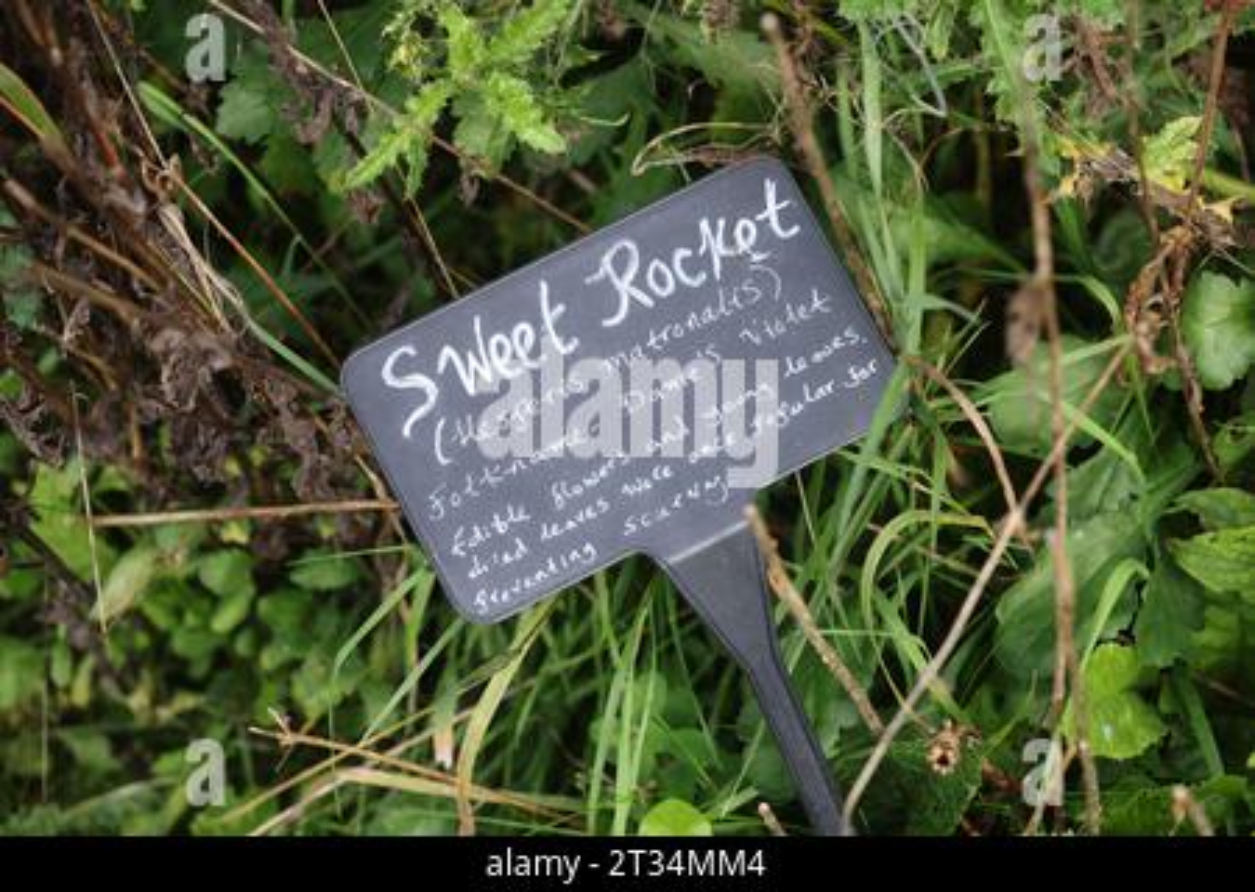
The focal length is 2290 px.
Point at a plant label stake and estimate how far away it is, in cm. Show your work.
Position in the image: (634, 416)
Endpoints: (411, 522), (863, 305)
Size in pixels = sqrt((863 - 411)**2 + (522 - 305)**2) = 501 px
Physical size ~ 14.7 cm
Depth = focal length * physical size / size in pixels = 2290 * 14.7 / 501 = 67.2 cm
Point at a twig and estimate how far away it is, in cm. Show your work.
Position in the image: (824, 174)
Endpoints: (765, 15), (891, 344)
Size in pixels = sqrt((891 - 765)**2 + (344 - 15)**2) = 352 px
Physical size ~ 9.2 cm
Depth = focal length * physical size / size in pixels = 2290 * 9.2 / 352 = 59.9 cm
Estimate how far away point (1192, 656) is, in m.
0.70
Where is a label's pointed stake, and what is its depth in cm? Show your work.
Position in the image: (759, 656)
Endpoints: (706, 544), (838, 834)
Size in pixels = sqrt((838 - 706)**2 + (834 - 544)**2) = 319 px
Physical size ~ 9.3 cm
Depth = focal length * physical size / size in pixels = 2290 * 9.3 / 319 = 66.8 cm
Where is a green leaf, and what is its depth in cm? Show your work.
Position in the image: (1038, 592)
Endpoints: (1002, 664), (1136, 517)
Size in pixels = sqrt((1136 - 1002)**2 + (664 - 517)**2) = 199 px
Physical size ~ 6.1 cm
Depth = focal length * physical size / size in pixels = 2290 * 6.1 / 199 = 70.2 cm
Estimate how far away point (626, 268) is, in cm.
67.0
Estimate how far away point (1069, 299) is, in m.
0.77
